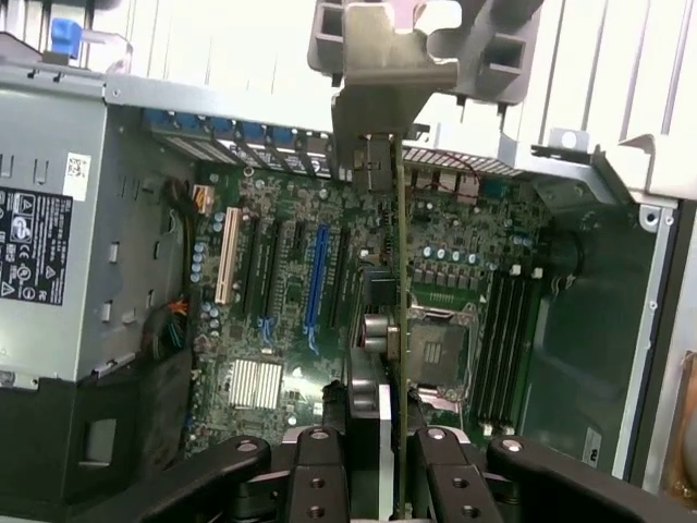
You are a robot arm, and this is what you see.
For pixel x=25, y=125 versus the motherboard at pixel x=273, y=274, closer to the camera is pixel x=25, y=125.
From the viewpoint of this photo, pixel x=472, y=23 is 15.4 inches away.
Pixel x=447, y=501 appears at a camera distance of 3.0 inches.
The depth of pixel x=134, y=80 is 9.3 inches.
